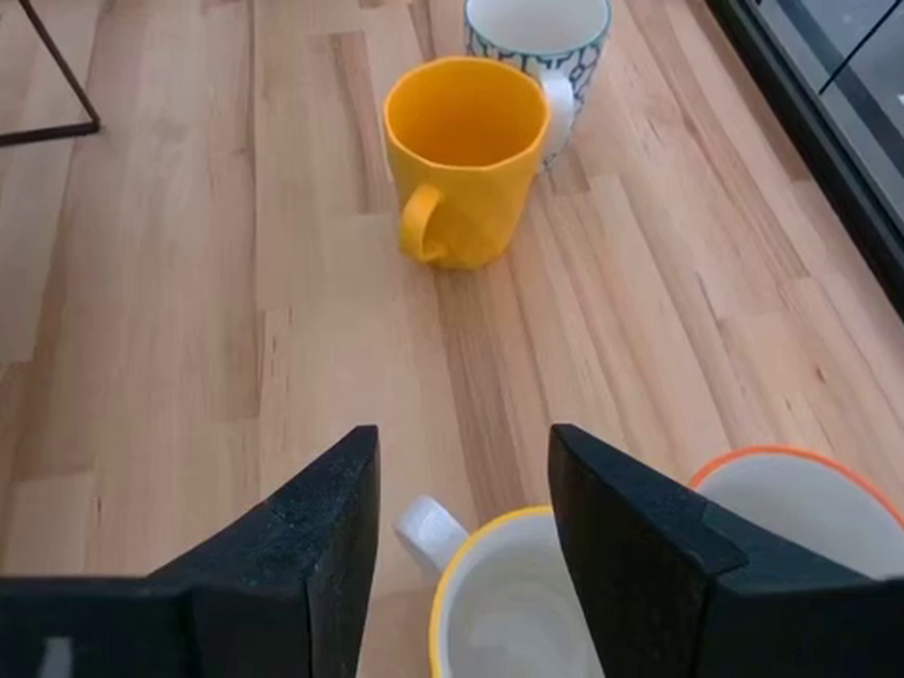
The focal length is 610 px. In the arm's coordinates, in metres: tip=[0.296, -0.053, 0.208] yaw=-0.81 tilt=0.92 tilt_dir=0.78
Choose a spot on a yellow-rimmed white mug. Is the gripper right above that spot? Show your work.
Yellow-rimmed white mug: pixel (507, 620)
Going straight down, the gripper lands at: (462, 572)
Offset right in the image ≈ 0.019 m
Offset up in the image ≈ -0.008 m
Image right, in the arm's axes = (cos(yaw), sin(yaw)) = (cos(-0.81), sin(-0.81)) = (0.689, -0.724)
Image up, in the arm's axes = (-sin(yaw), cos(yaw)) = (0.724, 0.689)
Move = offset right * image right + offset up * image up = 0.019 * (0.689, -0.724) + (-0.008) * (0.724, 0.689) = (0.007, -0.019) m
Goal = tip + move = (0.296, -0.053) + (0.007, -0.019) = (0.303, -0.072) m
Length of the move = sqrt(0.007^2 + (-0.019)^2) = 0.02025 m
Lined up (within 0.02 m)? 0.02025 >= 0.02, so no
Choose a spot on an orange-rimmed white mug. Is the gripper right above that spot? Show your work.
Orange-rimmed white mug: pixel (776, 483)
Going straight down, the gripper lands at: (462, 572)
Offset right in the image ≈ 0.119 m
Offset up in the image ≈ 0.032 m
Image right, in the arm's axes = (cos(yaw), sin(yaw)) = (cos(-0.81), sin(-0.81)) = (0.689, -0.724)
Image up, in the arm's axes = (-sin(yaw), cos(yaw)) = (0.724, 0.689)
Move = offset right * image right + offset up * image up = 0.119 * (0.689, -0.724) + 0.032 * (0.724, 0.689) = (0.105, -0.064) m
Goal = tip + move = (0.296, -0.053) + (0.105, -0.064) = (0.401, -0.117) m
Length of the move = sqrt(0.105^2 + (-0.064)^2) = 0.123 m
Lined up (within 0.02 m)? 0.123 >= 0.02, so no
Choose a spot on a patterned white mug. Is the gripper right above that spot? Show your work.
Patterned white mug: pixel (537, 34)
Going straight down, the gripper lands at: (462, 572)
Offset right in the image ≈ 0.055 m
Offset up in the image ≈ 0.297 m
Image right, in the arm's axes = (cos(yaw), sin(yaw)) = (cos(-0.81), sin(-0.81)) = (0.689, -0.724)
Image up, in the arm's axes = (-sin(yaw), cos(yaw)) = (0.724, 0.689)
Move = offset right * image right + offset up * image up = 0.055 * (0.689, -0.724) + 0.297 * (0.724, 0.689) = (0.253, 0.165) m
Goal = tip + move = (0.296, -0.053) + (0.253, 0.165) = (0.549, 0.112) m
Length of the move = sqrt(0.253^2 + 0.165^2) = 0.302 m
Lined up (within 0.02 m)? 0.302 >= 0.02, so no
